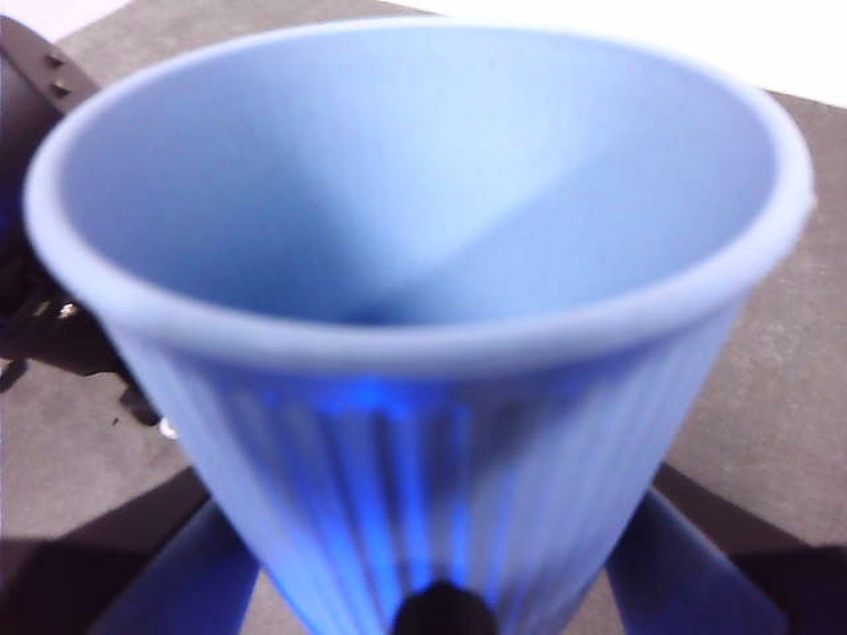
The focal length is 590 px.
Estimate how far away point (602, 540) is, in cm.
7.7
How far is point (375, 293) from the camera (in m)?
0.122
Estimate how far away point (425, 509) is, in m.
0.060
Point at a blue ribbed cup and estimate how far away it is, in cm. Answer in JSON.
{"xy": [421, 270], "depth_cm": 12.1}
